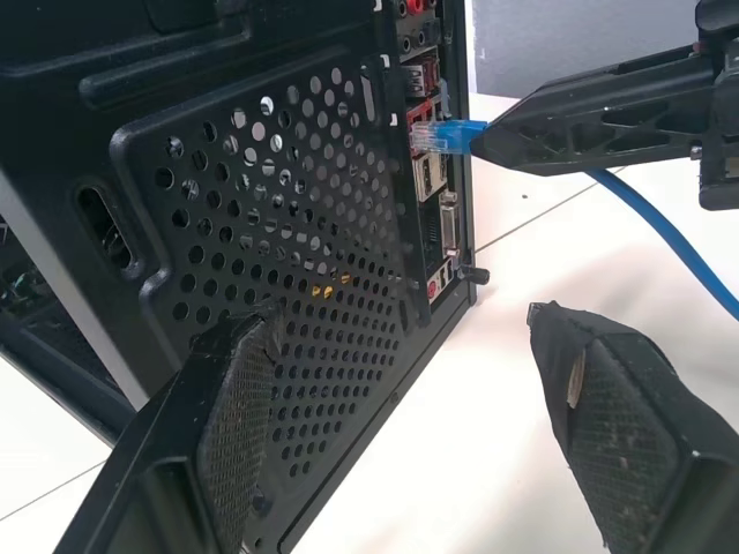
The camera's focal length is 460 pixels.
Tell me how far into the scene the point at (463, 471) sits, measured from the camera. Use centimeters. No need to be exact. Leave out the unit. 19
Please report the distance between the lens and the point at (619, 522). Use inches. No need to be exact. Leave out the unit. 3
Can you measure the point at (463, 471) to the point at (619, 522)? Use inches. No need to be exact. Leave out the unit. 5
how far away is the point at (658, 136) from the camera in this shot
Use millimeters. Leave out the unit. 128
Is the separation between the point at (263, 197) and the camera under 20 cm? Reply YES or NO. YES
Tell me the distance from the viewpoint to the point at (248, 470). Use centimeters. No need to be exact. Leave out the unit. 8
